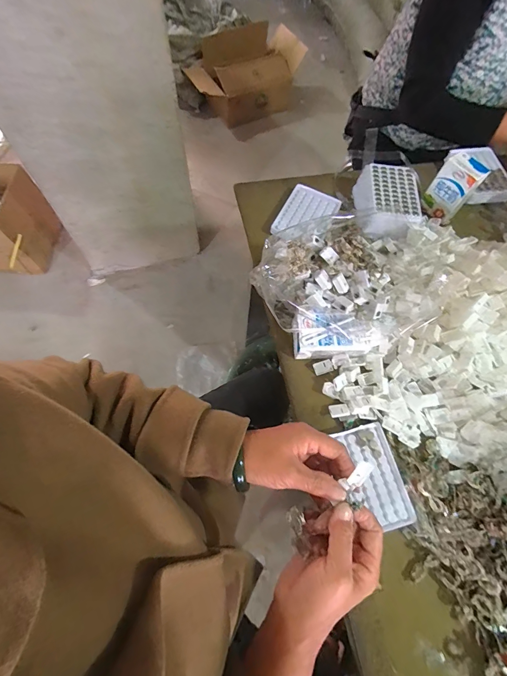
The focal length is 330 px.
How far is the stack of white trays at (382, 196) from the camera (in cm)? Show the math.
Edges: (388, 165), (388, 237)
Real size ≈ 13.4 cm
Size in pixels = 237 - 165 = 72 px
Distance from the camera = focal length × real size / size in pixels = 330 × 13.4 / 72 = 61.4 cm
